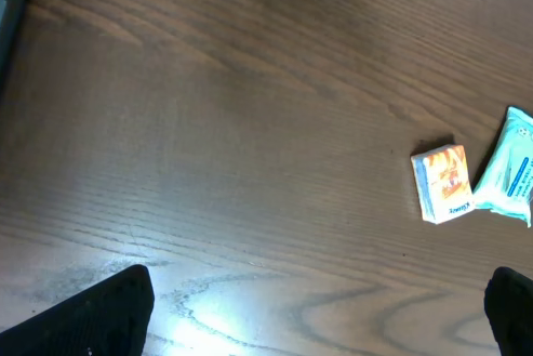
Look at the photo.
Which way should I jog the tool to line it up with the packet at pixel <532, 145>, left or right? Right, judging by the image.
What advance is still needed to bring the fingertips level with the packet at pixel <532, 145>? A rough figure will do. 32 centimeters or so.
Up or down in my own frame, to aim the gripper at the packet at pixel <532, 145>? Go down.
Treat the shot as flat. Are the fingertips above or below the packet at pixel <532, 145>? The fingertips appear below the packet at pixel <532, 145> in the shot.
